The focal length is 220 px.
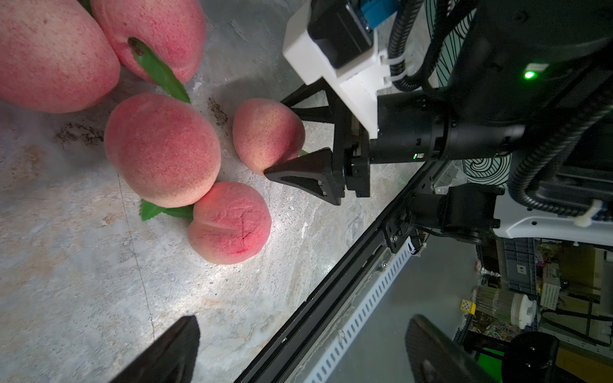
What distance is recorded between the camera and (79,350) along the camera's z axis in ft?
0.59

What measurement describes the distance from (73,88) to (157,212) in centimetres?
10.4

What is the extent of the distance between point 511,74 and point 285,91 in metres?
0.22

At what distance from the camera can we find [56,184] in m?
0.17

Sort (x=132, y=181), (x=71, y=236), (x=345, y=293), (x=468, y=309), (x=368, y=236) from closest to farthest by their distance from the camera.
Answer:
1. (x=132, y=181)
2. (x=71, y=236)
3. (x=345, y=293)
4. (x=368, y=236)
5. (x=468, y=309)

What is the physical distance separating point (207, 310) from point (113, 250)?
0.350ft

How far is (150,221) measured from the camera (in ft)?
0.68

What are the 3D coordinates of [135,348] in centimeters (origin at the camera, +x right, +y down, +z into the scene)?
(-16.1, 13.8, 20.0)

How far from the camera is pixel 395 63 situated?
149 millimetres

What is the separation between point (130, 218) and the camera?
19.8 cm

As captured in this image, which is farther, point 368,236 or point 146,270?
point 368,236

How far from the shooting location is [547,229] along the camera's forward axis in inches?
12.08

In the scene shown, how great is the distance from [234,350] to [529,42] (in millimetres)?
341

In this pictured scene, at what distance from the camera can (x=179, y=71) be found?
0.18m

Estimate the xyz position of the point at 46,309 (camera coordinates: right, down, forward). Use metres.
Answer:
(-0.207, 0.087, 0.168)

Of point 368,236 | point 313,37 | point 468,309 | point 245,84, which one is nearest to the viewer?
point 313,37

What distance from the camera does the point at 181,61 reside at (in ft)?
0.57

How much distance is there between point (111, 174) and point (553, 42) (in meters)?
0.30

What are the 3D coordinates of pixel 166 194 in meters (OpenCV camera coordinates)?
(-0.103, 0.003, 0.162)

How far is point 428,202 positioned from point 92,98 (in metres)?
0.49

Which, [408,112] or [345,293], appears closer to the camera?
[408,112]

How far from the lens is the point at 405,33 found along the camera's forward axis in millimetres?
134
